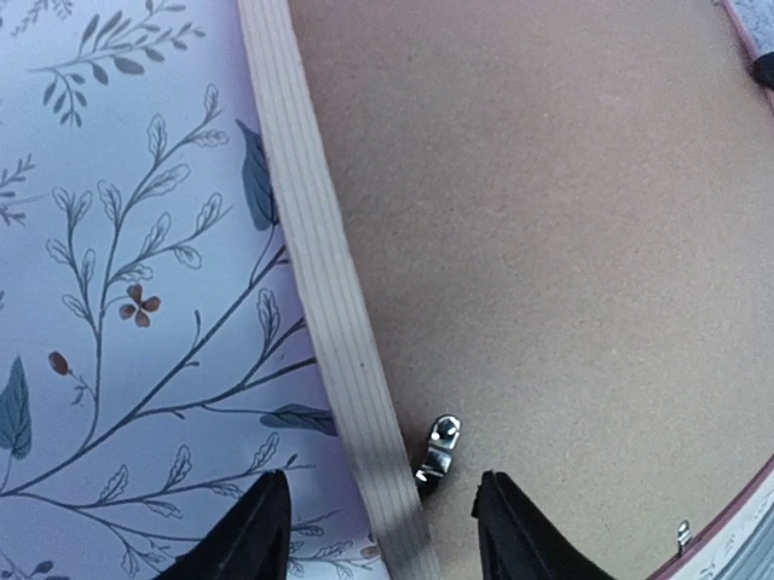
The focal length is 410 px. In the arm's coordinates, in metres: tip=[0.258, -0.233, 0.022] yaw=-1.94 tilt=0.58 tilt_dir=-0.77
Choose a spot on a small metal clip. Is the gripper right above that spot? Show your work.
Small metal clip: at (683, 531)
Spot straight below the gripper: (379, 485)
Gap right in the picture ≈ 0.140 m
Gap up in the picture ≈ -0.056 m
Picture right, in the arm's axes = (cos(yaw), sin(yaw)) = (cos(-1.94), sin(-1.94)) = (-0.361, -0.933)
Picture up, in the arm's axes = (-sin(yaw), cos(yaw)) = (0.933, -0.361)
Move = gap right · picture right + gap up · picture up = 0.140 · (-0.361, -0.933) + (-0.056) · (0.933, -0.361) = (-0.103, -0.110) m
Target = tip + move = (0.258, -0.233) + (-0.103, -0.110) = (0.155, -0.343) m
Distance to move = √((-0.103)² + (-0.110)²) = 0.151 m
Lined up (within 0.02 m)? 0.151 ≥ 0.02, so no
